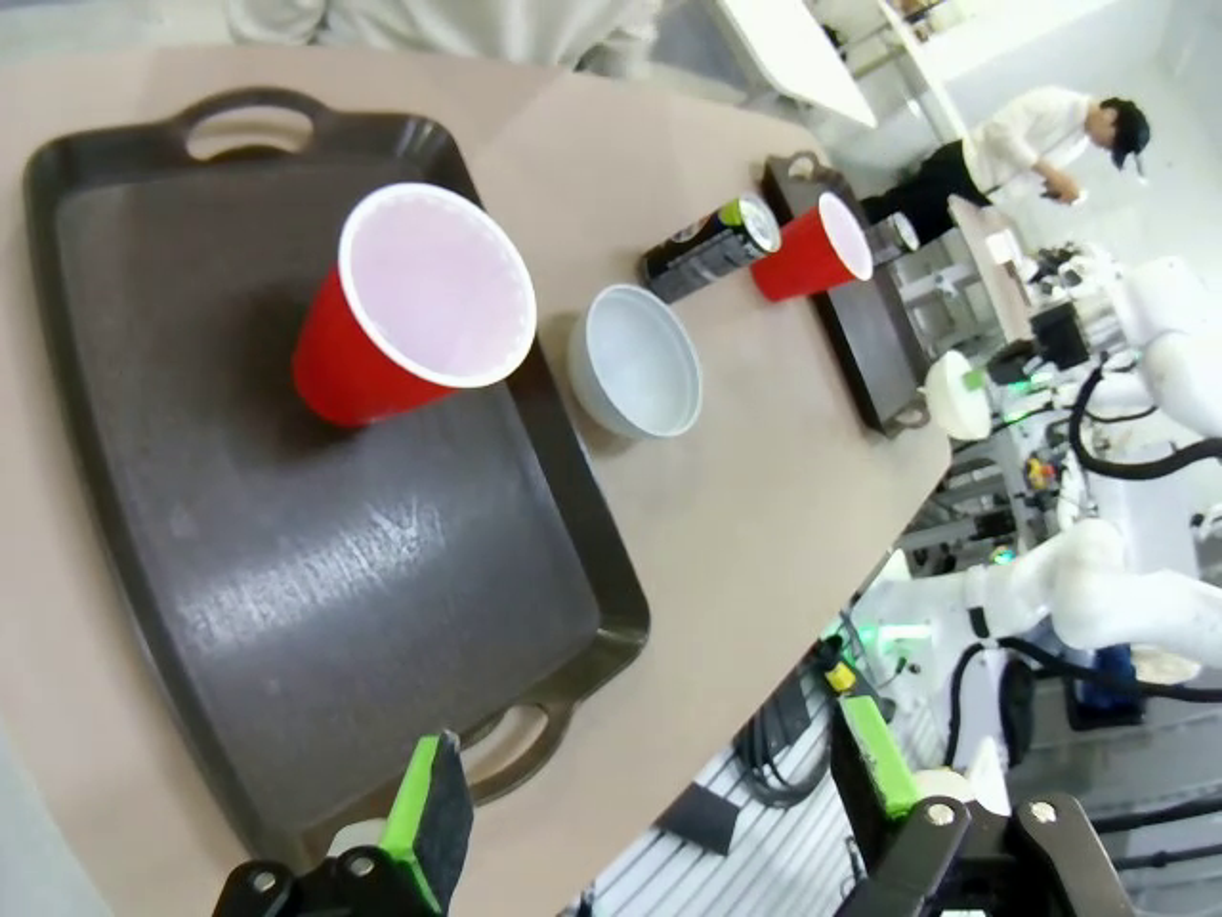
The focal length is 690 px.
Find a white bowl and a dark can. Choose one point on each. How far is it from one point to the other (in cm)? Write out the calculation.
White bowl: pixel (634, 367), depth ≈ 52.3 cm
Dark can: pixel (739, 234), depth ≈ 51.8 cm
Gap across the image ≈ 13.7 cm
Depth gap = 52.3 − 51.8 = 0.5 cm
Distance = √(gap across the image² + depth gap²) = √(13.7² + 0.5²) = 13.7 cm
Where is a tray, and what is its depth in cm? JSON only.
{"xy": [346, 593], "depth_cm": 34.7}
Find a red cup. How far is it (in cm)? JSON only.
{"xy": [825, 249], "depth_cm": 64.9}
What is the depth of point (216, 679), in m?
0.28
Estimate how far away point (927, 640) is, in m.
0.95
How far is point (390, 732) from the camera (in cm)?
34.6
